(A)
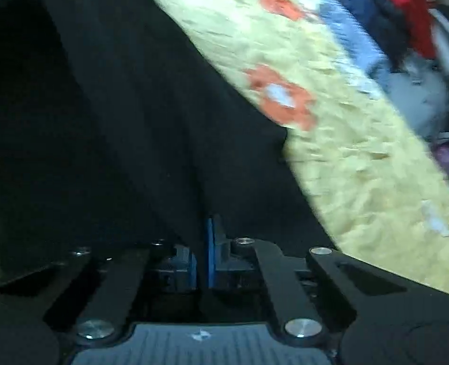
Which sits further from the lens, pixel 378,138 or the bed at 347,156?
pixel 378,138
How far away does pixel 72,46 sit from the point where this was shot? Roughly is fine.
~0.19m
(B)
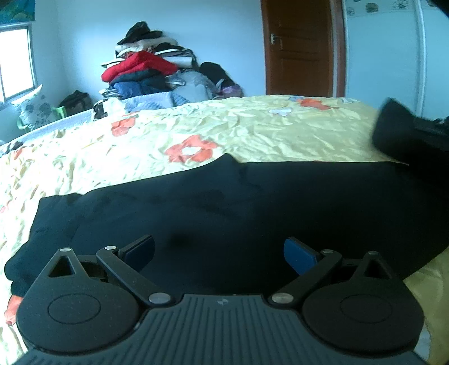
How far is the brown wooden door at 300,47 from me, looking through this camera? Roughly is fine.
~1.90m
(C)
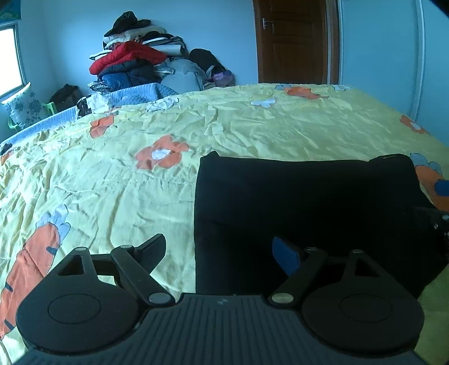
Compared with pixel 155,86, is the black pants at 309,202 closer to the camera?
yes
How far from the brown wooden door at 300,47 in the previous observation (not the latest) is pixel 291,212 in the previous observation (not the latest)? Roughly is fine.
~2.53m
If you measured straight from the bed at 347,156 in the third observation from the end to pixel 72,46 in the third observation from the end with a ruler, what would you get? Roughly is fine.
~0.29m
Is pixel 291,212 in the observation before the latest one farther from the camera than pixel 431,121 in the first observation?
no
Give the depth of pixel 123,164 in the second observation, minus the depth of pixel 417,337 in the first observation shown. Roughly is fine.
0.29m
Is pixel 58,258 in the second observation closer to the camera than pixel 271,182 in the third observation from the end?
yes
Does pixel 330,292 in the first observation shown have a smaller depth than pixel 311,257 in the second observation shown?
yes
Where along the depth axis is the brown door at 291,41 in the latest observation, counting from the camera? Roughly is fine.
~1.84m
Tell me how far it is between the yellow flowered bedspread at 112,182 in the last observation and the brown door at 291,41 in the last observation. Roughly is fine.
~2.47m
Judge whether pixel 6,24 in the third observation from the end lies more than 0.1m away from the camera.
yes
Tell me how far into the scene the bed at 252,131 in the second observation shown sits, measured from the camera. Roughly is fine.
~0.40m
